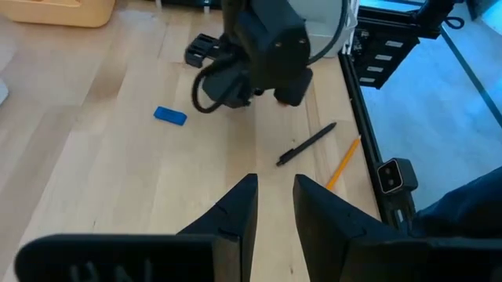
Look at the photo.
If a curtain were drawn across the photo starting from the right edge, would the pencil at (356, 142) be hidden before the centre is? -> yes
If I tell the robot to shift its gripper leftward in the camera frame, will that help it reach the black pen at (293, 152)? -> no
Suppose the pencil at (356, 142) moved straight down the image without any sideways drift. Would it end up in the left half of the frame? -> no
Suppose a hand presses on the camera-view left side of the black pen at (293, 152) and shoves it sideways; will the black pen at (293, 152) go away from the gripper or toward the gripper? -> away from the gripper
